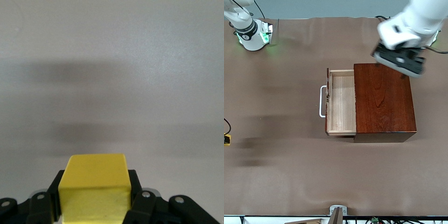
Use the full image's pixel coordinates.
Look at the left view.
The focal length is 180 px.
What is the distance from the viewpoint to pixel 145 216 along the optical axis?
87 mm

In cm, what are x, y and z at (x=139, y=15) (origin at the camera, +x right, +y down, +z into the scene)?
(3.7, -12.9, 24.3)

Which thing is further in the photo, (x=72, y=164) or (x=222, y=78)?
(x=222, y=78)

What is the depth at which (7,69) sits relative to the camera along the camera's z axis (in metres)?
0.265

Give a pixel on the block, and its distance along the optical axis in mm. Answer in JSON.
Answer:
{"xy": [94, 186], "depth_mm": 118}

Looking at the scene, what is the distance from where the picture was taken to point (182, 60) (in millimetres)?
255

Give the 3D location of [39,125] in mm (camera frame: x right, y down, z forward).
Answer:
(-115, 22, 285)

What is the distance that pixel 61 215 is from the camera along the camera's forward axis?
0.125 meters

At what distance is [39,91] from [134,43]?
15.6cm

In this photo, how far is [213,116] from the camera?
0.273 meters

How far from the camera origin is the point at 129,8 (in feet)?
0.791

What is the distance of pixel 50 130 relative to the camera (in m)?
0.286

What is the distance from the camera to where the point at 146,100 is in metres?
0.270

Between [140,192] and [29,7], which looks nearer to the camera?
[140,192]

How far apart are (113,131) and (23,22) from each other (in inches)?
7.98

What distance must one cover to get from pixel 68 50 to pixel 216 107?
234mm

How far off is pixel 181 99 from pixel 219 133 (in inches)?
3.26
